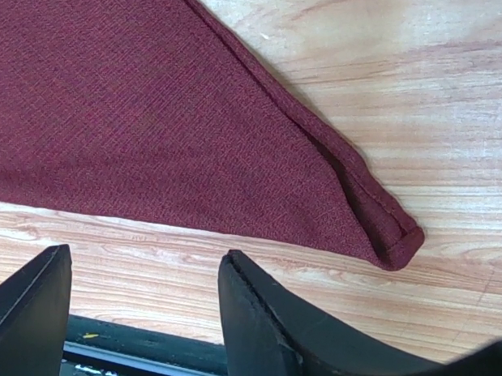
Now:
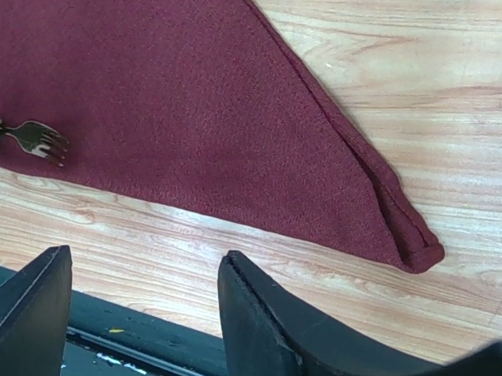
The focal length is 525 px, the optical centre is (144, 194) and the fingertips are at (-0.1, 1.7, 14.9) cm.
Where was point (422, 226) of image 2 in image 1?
[397, 211]
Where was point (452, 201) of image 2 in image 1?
[427, 179]
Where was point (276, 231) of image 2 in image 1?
[237, 233]
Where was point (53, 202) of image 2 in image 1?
out of view
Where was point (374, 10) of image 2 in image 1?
out of view
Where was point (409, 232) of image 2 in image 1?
[383, 223]
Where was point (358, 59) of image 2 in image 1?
[299, 25]
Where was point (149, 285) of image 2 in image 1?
[112, 296]
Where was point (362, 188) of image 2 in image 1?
[324, 178]
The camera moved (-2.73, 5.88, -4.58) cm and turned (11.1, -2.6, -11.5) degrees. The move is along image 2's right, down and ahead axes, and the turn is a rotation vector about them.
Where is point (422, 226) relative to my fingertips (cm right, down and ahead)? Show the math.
In image 1: (397, 211)
Lens distortion: small
Without the rotation = (397, 211) rotated by (-11.1, 2.6, 11.5) degrees = (417, 372)
Parallax in y = 372 − 226 = 146 px
Pixels from centre = 372 − 194 = 178 px
Depth = (focal length × move down − pixels from centre × move ahead) ÷ parallax = (525 × 5.88 − 178 × (-4.58)) ÷ 146 = (3087 − (-815.24)) ÷ 146 = 3902.24 ÷ 146 = 26.7 cm
Right of the camera ≈ 14.3 cm
Down from the camera ≈ 1.6 cm
From the fingertips = (right, down, depth) − fingertips = (14.3, 1.6, 26.7) − (-0.1, 1.7, 14.9) = (14.4, -0.1, 11.8) cm
Would the fingertips close on that exact spot? no
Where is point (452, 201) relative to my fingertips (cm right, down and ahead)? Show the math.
In image 1: (427, 179)
Lens distortion: small
Without the rotation = (427, 179) rotated by (-11.1, 2.6, 11.5) degrees = (453, 344)
Parallax in y = 344 − 201 = 143 px
Pixels from centre = 344 − 194 = 150 px
Depth = (focal length × move down − pixels from centre × move ahead) ÷ parallax = (525 × 5.88 − 150 × (-4.58)) ÷ 143 = (3087 − (-687)) ÷ 143 = 3774 ÷ 143 = 26.4 cm
Right of the camera = (x − centre x) × depth ÷ focal length = (452 − 144) × 26.4 ÷ 525 = 15.5 cm
Down from the camera = (y − centre y) × depth ÷ focal length = (201 − 194) × 26.4 ÷ 525 = 0.4 cm
From the fingertips = (right, down, depth) − fingertips = (15.5, 0.4, 26.4) − (-0.1, 1.7, 14.9) = (15.6, -1.3, 11.5) cm
Would the fingertips close on that exact spot? no
